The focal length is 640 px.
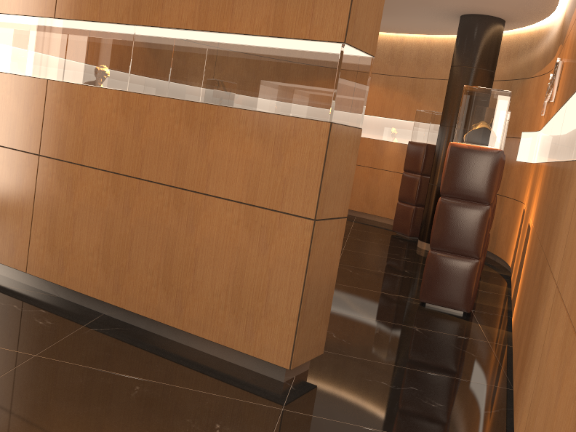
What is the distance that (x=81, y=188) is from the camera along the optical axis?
13.8 feet

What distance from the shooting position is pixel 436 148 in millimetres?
9178

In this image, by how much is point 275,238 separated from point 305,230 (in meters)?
0.19

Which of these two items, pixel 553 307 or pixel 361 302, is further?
pixel 361 302

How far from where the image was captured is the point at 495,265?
8.87 meters

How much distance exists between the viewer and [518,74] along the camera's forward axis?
9.22 m

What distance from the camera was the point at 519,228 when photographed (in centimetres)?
800

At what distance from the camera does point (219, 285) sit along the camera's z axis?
3.70 m

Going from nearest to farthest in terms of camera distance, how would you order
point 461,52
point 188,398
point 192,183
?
point 188,398 → point 192,183 → point 461,52

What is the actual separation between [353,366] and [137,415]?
5.03 feet

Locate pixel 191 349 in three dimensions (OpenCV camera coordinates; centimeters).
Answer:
(-57, 80, 385)

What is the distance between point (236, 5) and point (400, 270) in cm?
446

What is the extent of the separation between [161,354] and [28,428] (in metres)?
1.09

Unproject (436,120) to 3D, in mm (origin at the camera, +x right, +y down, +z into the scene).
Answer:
(2266, -1465, 9856)

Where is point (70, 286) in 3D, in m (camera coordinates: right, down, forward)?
(-1.44, 0.47, 4.30)

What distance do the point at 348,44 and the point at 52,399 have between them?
2.23 meters

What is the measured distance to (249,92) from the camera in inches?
140

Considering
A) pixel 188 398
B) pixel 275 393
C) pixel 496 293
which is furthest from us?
pixel 496 293

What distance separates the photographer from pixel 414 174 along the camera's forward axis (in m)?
10.0

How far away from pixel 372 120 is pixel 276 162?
8393 mm

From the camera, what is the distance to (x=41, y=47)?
172 inches

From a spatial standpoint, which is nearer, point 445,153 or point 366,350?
point 366,350
